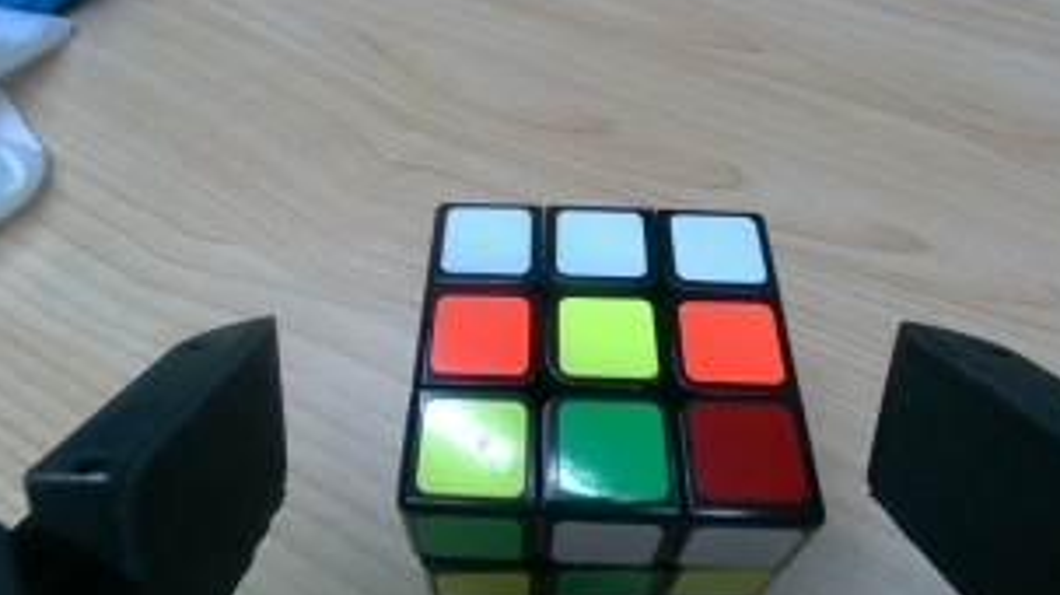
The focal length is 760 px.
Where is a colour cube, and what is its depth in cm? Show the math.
Pixel: (610, 498)
Opposite edges: (411, 418), (802, 418)
Size in the image = 802 - 411 = 391 px
Actual size: about 5.3 cm
Distance from the camera = focal length * actual size / size in the image = 760 * 5.3 / 391 = 10.3 cm
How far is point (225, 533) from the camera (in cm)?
8.1
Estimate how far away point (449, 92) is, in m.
0.239
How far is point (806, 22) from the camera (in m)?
0.260
